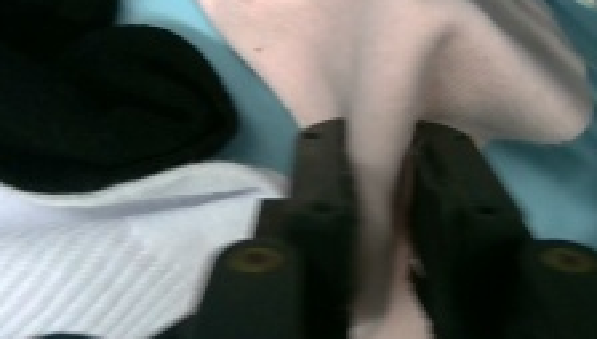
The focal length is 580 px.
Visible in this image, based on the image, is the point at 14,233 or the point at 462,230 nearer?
the point at 462,230

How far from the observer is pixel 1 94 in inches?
4.12

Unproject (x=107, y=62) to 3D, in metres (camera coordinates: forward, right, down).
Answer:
(0.114, -0.037, -0.021)

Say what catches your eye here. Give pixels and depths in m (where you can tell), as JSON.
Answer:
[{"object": "black sock", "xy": [73, 94], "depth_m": 0.107}, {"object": "pink sock", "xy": [353, 14]}]

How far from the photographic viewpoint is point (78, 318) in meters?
0.127

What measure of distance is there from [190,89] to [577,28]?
72 mm

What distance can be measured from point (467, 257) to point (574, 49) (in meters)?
0.053

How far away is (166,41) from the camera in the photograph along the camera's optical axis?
118 mm

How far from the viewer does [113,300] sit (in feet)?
0.413

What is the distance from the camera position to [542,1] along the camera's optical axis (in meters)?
0.092

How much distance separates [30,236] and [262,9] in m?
0.068

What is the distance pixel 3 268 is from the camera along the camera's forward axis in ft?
0.406

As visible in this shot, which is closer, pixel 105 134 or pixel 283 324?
pixel 283 324

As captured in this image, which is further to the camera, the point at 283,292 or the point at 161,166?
the point at 161,166

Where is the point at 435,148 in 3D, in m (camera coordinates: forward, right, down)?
(0.091, 0.022, -0.003)

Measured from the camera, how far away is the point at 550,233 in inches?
4.99

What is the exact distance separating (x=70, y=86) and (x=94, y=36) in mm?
14

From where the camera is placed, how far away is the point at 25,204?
12.4cm
